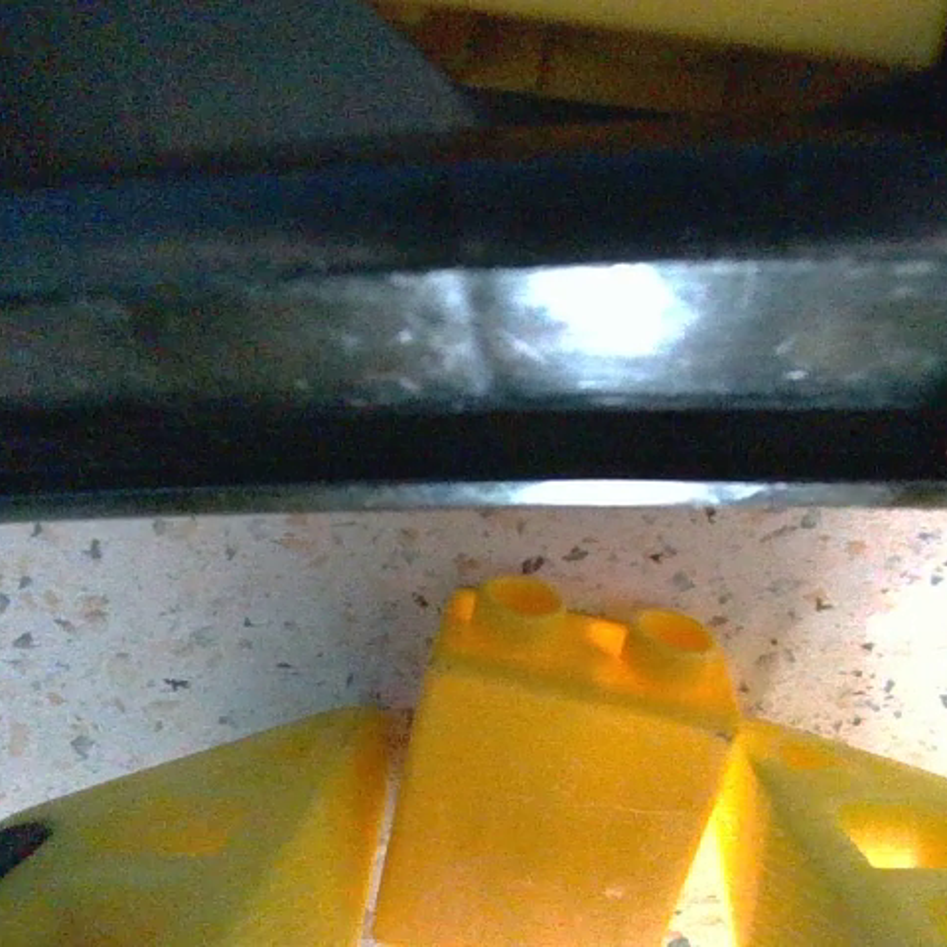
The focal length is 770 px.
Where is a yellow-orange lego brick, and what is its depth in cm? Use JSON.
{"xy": [567, 754], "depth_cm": 7.4}
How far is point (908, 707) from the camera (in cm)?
8.8
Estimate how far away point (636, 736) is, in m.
0.074
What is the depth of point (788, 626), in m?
0.086
